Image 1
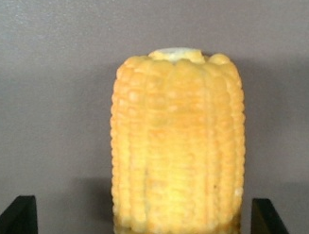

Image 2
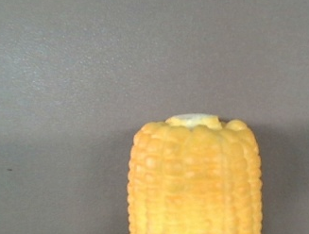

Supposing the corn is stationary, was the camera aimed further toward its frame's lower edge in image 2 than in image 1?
no
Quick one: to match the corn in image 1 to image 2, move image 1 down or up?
down
